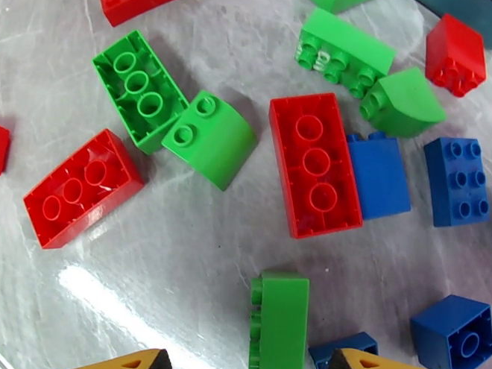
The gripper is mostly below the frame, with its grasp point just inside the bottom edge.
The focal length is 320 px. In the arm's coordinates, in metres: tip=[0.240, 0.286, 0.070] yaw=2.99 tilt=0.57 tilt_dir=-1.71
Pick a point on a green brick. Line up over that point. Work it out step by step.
Green brick: pixel (281, 294)
Where the gripper would land: (253, 332)
Offset right in the picture ~ 0.012 m
Offset up in the picture ~ 0.017 m
Picture right, in the arm's axes = (cos(yaw), sin(yaw)) = (cos(2.99), sin(2.99)) = (-0.989, 0.151)
Picture up, in the arm's axes = (-sin(yaw), cos(yaw)) = (-0.151, -0.989)
Move = offset right * picture right + offset up * picture up = 0.012 * (-0.989, 0.151) + 0.017 * (-0.151, -0.989) = (-0.014, -0.015) m
New position = tip + move = (0.240, 0.286) + (-0.014, -0.015) = (0.226, 0.271) m
Length of the move = sqrt((-0.014)**2 + (-0.015)**2) = 0.021 m
Lined up before the move (within 0.02 m)? 0.021 >= 0.02, so no
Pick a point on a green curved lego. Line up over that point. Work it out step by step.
Green curved lego: pixel (211, 136)
Where the gripper would land: (253, 332)
Offset right in the picture ~ -0.017 m
Offset up in the picture ~ 0.083 m
Picture right, in the arm's axes = (cos(yaw), sin(yaw)) = (cos(2.99), sin(2.99)) = (-0.989, 0.151)
Picture up, in the arm's axes = (-sin(yaw), cos(yaw)) = (-0.151, -0.989)
Move = offset right * picture right + offset up * picture up = -0.017 * (-0.989, 0.151) + 0.083 * (-0.151, -0.989) = (0.004, -0.085) m
New position = tip + move = (0.240, 0.286) + (0.004, -0.085) = (0.244, 0.201) m
Length of the move = sqrt(0.004**2 + (-0.085)**2) = 0.085 m
Lined up before the move (within 0.02 m)? 0.085 >= 0.02, so no
